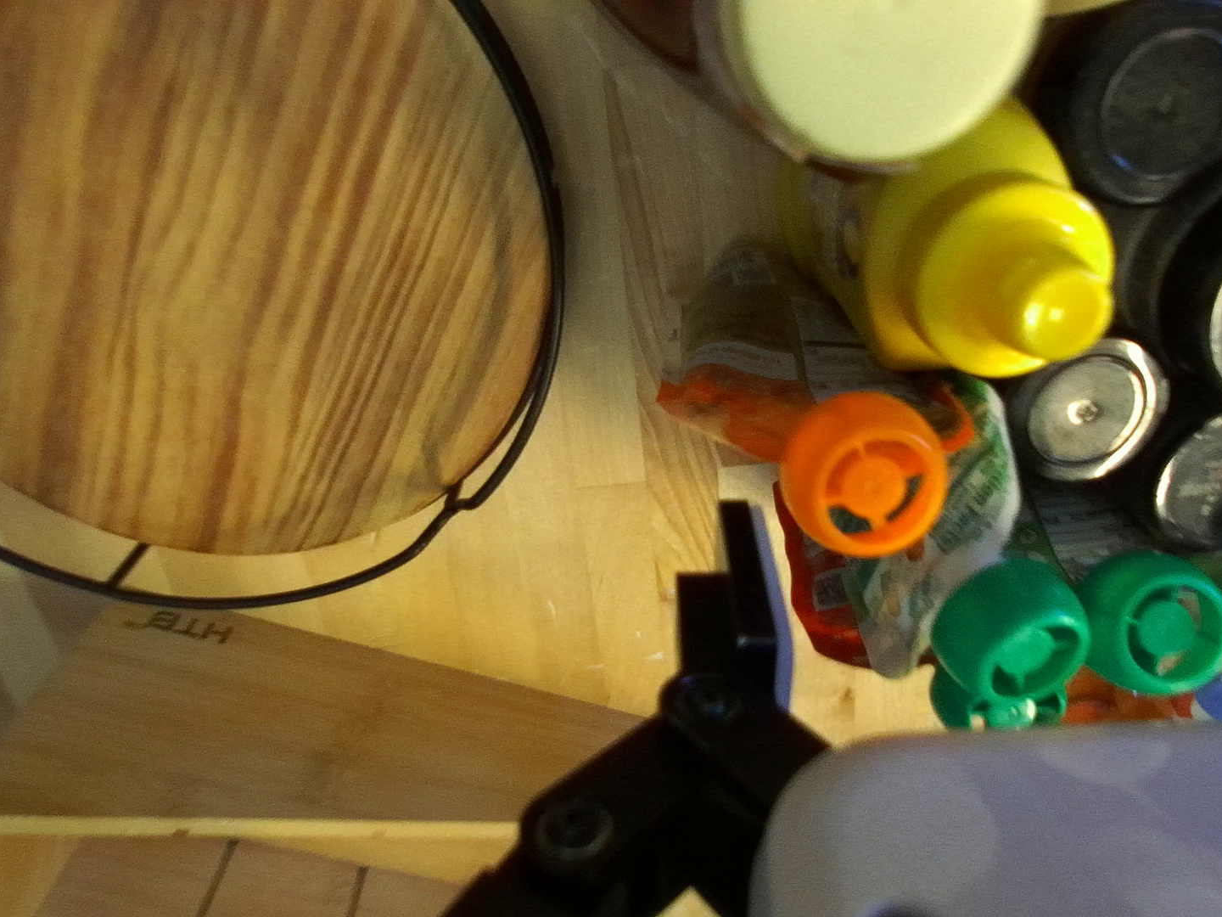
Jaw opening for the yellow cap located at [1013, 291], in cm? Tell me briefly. Maybe 3.5 cm.
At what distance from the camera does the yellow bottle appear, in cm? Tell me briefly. The yellow bottle sits about 17.8 cm away.
